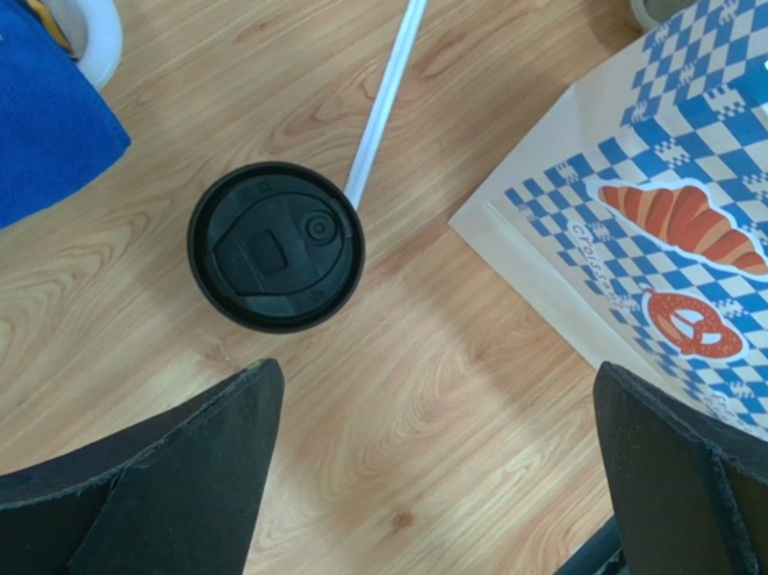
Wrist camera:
What distance separates the black lid @ (277, 233) from the camera?
(A) 176 mm
(B) 107 mm
(C) 289 mm
C
What distance separates the thin white straw @ (409, 25) from the camera?
(A) 635 mm
(B) 415 mm
(C) 971 mm
B
Sideways move to line up with the thin white straw @ (409, 25), please.
(A) right by 24 mm
(B) left by 24 mm
B
Left/right offset of the black lid @ (277, 233) with respect to the end effector?
(A) left by 81 mm
(B) right by 81 mm
A
